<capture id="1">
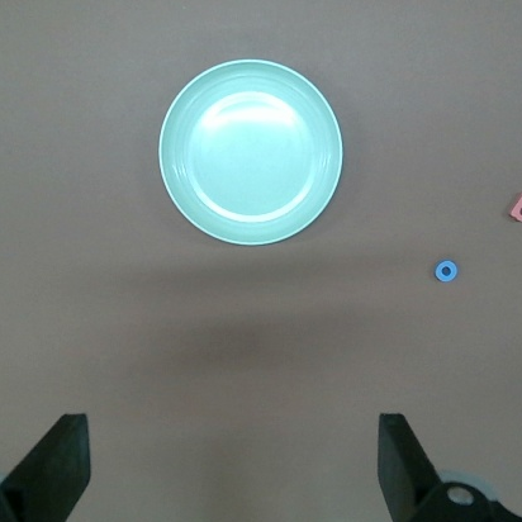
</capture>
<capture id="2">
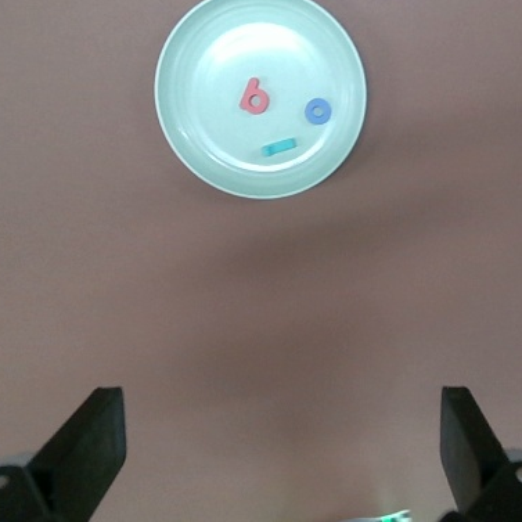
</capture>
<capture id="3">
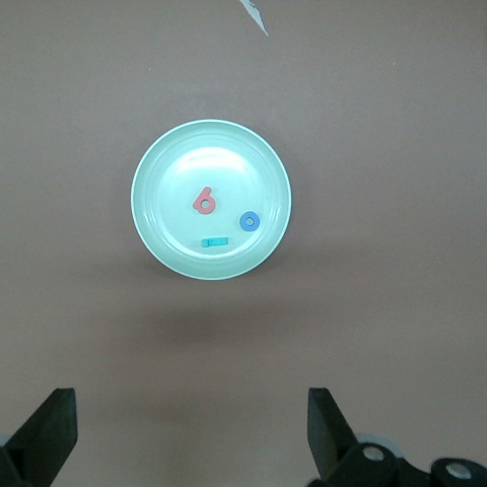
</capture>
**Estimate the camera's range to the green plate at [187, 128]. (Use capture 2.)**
51.8 centimeters

